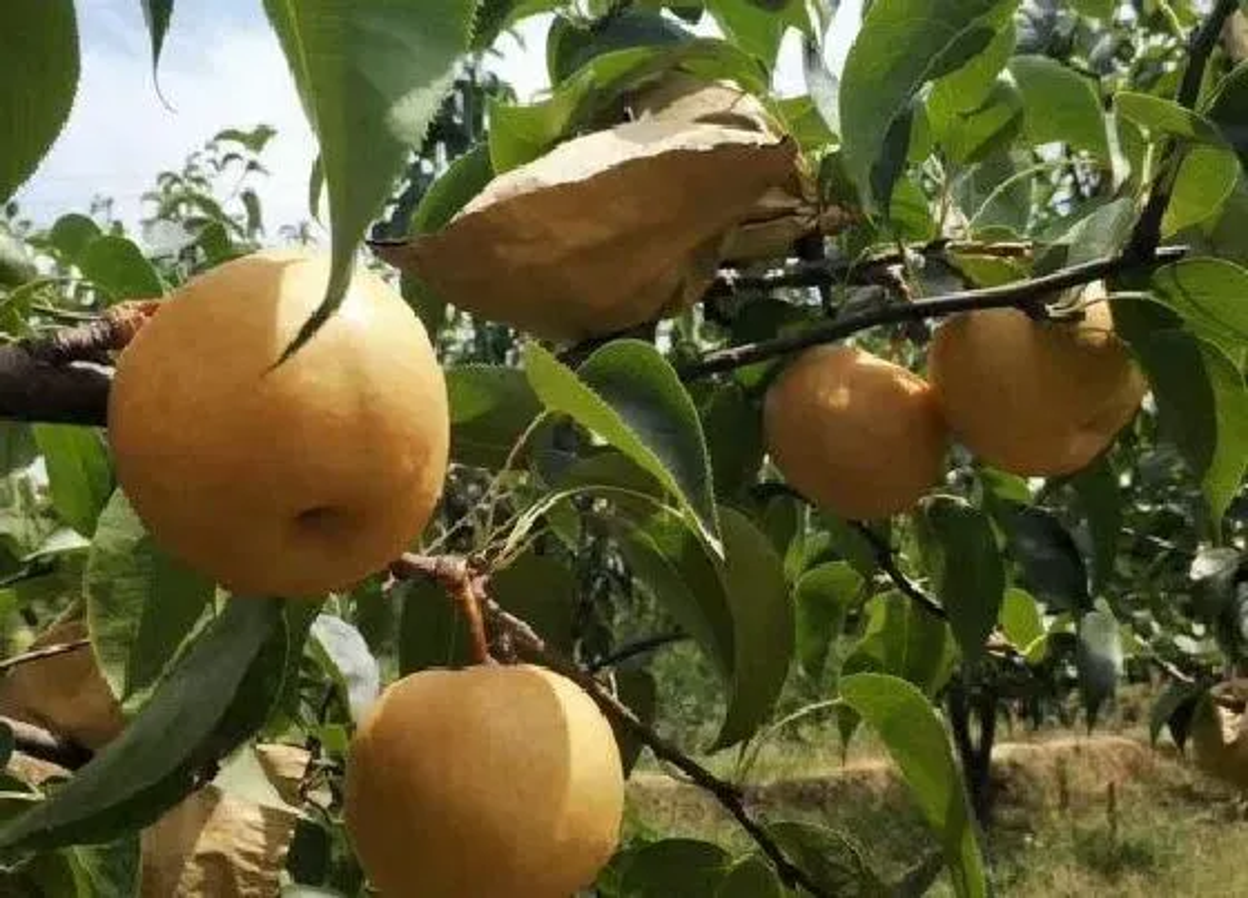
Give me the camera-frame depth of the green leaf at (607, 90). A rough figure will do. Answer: 1009 millimeters.
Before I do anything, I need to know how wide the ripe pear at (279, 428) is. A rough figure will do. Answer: 95 millimeters.
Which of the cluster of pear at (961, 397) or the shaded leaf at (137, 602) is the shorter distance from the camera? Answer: The shaded leaf.
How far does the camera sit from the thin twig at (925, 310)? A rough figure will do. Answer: 1080 millimeters.
